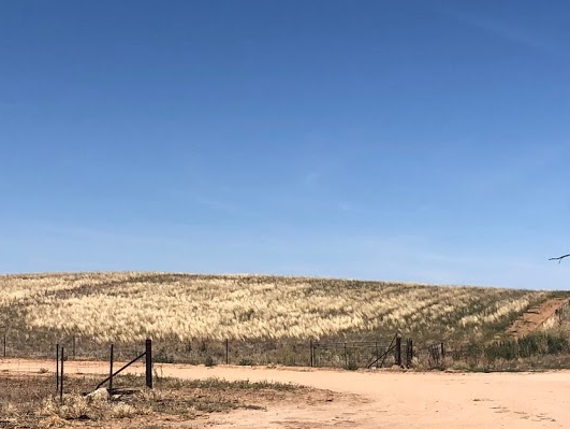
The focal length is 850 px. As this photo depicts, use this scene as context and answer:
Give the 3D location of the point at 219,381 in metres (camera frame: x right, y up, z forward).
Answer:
(-2.00, -5.11, 26.27)

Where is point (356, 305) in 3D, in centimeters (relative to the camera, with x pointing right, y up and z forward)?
(590, -747, 6962)

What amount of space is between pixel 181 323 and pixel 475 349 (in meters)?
26.0

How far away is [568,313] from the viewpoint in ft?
170

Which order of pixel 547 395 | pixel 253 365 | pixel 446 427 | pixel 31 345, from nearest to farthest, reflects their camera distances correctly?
pixel 446 427 < pixel 547 395 < pixel 253 365 < pixel 31 345

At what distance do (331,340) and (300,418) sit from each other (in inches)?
1140

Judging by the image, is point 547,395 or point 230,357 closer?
point 547,395

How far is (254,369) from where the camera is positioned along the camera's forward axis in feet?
111

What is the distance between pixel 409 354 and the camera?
32.8 m

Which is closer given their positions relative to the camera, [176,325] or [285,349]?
[285,349]

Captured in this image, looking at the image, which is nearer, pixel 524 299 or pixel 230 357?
pixel 230 357

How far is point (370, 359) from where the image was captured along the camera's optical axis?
119ft

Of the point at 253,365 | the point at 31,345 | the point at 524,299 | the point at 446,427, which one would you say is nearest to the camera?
the point at 446,427

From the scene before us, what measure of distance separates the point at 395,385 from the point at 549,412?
797cm

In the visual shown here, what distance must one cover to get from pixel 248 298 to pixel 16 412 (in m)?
57.1

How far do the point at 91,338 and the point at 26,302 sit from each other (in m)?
25.3

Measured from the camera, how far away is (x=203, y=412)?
19.2 m

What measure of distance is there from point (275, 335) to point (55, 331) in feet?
48.0

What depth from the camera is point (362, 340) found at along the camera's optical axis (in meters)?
45.7

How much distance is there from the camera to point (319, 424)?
17.9 m

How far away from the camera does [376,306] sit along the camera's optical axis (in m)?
68.5

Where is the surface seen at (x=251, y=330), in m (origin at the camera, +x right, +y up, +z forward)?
(-2.05, -7.20, 52.98)

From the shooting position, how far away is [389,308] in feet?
222
